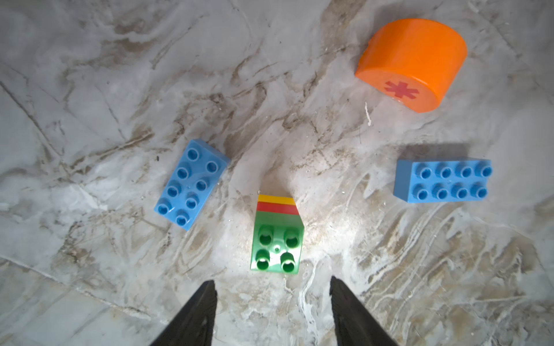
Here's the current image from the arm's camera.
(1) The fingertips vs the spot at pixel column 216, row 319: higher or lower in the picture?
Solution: higher
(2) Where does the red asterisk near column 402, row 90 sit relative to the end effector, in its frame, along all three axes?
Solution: 9.3 cm right, 7.8 cm up and 9.1 cm forward
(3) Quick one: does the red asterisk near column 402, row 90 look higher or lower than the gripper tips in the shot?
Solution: higher
